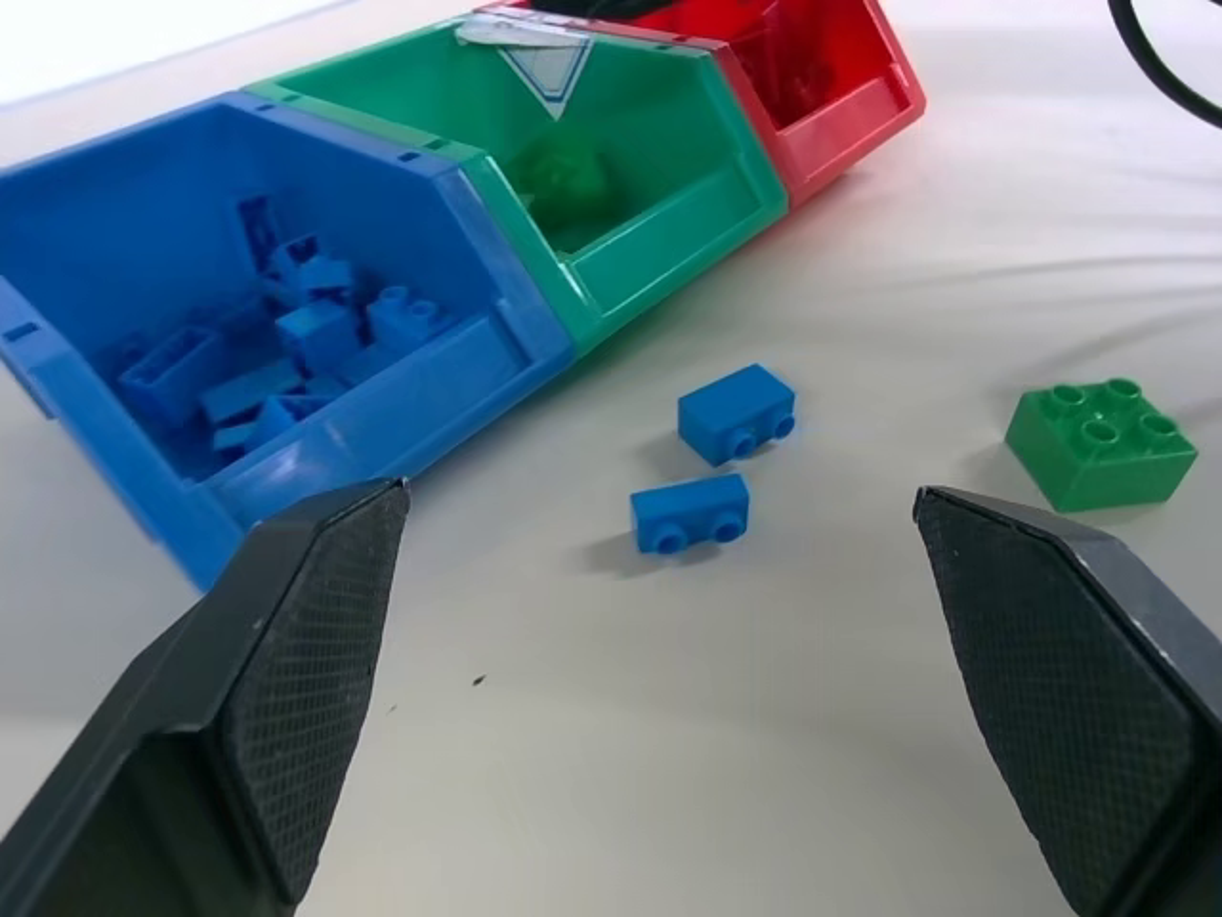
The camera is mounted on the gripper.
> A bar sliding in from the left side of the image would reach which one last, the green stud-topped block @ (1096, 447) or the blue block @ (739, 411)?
the green stud-topped block
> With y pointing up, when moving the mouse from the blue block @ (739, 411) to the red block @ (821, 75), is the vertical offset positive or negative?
positive
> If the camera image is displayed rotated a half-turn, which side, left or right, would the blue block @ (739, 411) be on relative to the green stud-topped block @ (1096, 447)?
right
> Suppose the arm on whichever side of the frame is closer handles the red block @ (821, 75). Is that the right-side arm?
yes
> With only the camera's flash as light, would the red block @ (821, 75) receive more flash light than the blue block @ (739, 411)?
no
